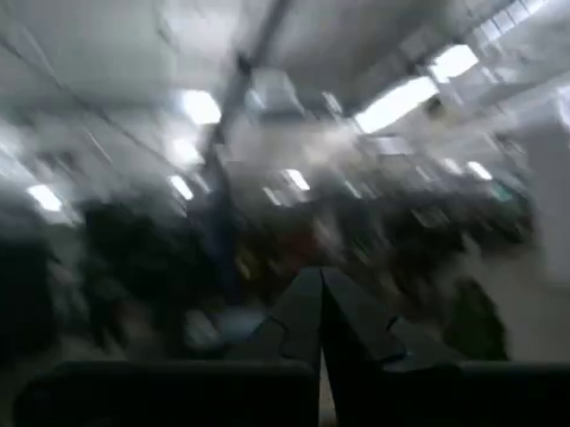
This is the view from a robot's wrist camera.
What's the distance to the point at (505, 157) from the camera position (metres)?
4.81
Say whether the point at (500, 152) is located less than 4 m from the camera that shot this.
No.
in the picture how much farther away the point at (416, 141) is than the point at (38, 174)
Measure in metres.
1.06
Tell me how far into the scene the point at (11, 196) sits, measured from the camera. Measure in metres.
3.67
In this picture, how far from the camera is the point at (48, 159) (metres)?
3.75
